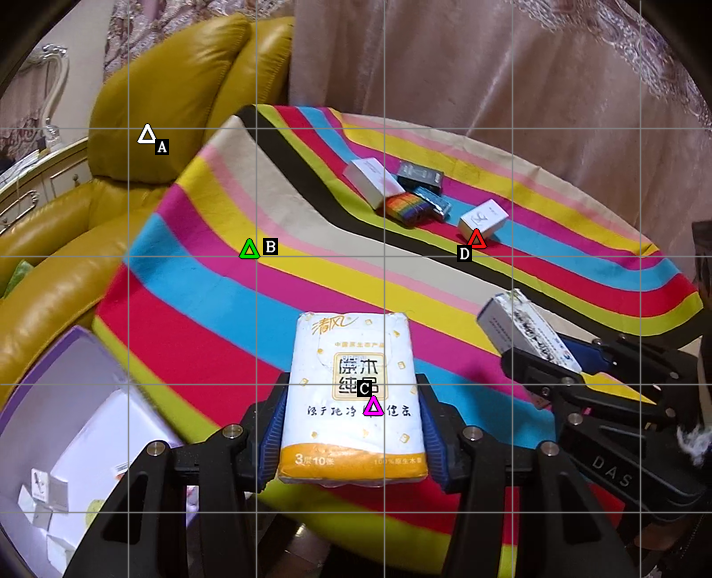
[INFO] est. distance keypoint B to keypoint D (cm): 33.5
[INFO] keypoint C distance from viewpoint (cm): 9.9
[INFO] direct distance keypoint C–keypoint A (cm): 57.9
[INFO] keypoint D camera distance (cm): 39.7
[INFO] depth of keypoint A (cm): 32.6
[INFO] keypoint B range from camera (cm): 30.8
